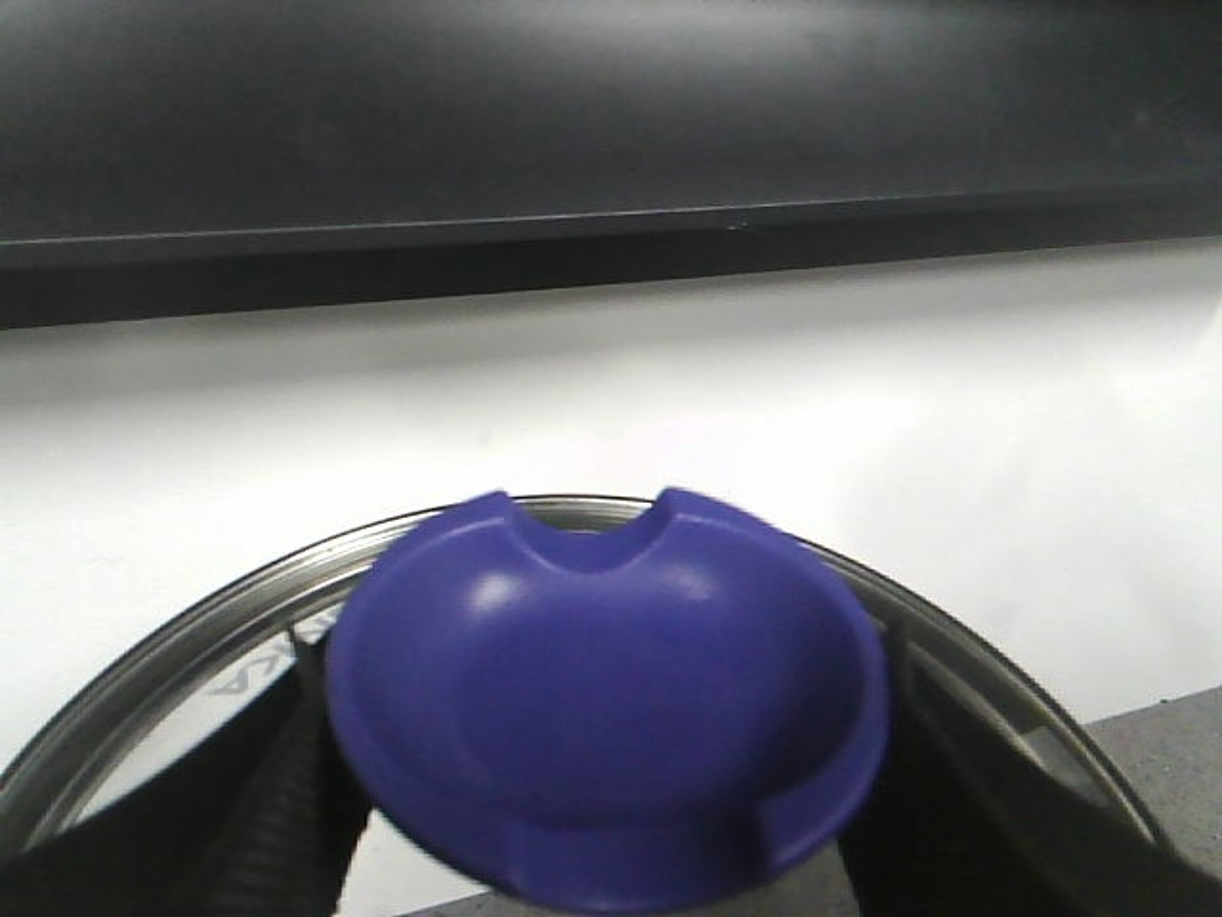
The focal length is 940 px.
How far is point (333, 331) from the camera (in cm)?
31.3
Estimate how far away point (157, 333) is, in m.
0.295
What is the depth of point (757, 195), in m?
0.281
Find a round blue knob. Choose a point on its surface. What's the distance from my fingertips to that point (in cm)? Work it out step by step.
Where the fingertips would meet: pixel (608, 688), depth ≈ 11.6 cm
Round blue knob: pixel (631, 717), depth ≈ 11.1 cm
Forward = object depth - fingertip depth = 11.1 - 11.6 = -0.5 cm
Right of the fingertips ≈ 0.3 cm
Down from the fingertips ≈ 0.2 cm
Total distance = √(forward² + right² + down²) = √((-0.5)² + 0.3² + 0.2²) = 0.6 cm
